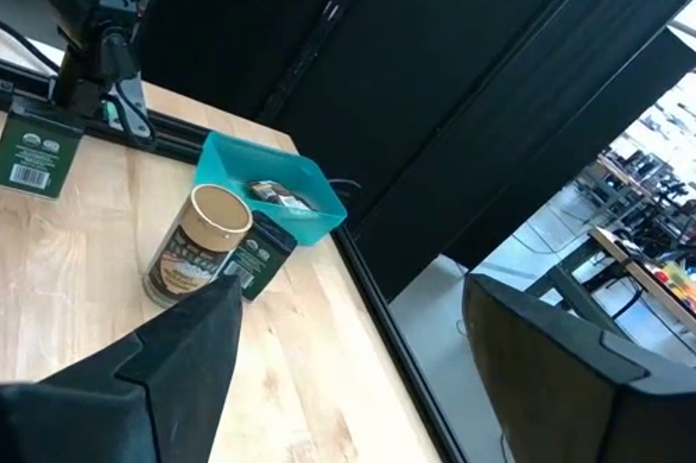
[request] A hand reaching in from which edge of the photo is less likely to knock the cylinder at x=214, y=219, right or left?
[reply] right
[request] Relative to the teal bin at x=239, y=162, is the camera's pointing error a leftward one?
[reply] no
